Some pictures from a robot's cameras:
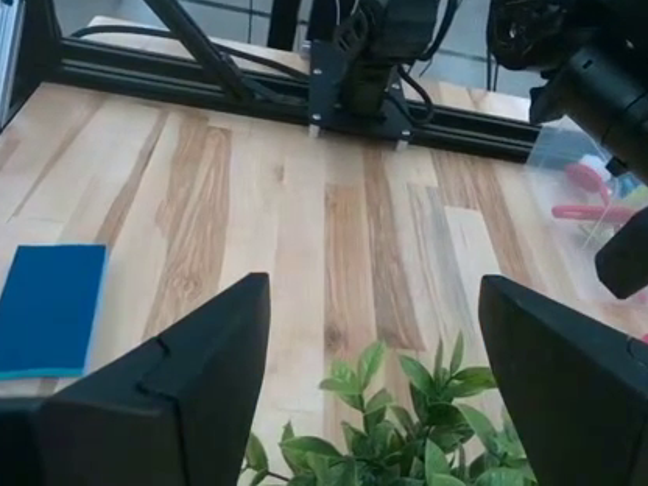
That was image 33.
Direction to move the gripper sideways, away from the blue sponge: right.
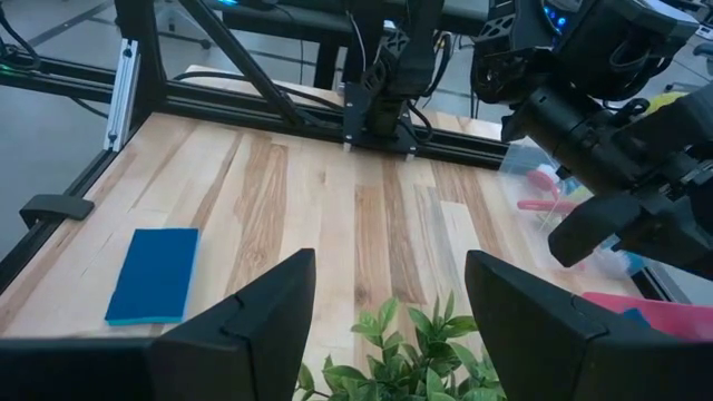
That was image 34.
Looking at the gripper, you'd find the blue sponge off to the left in this shot.
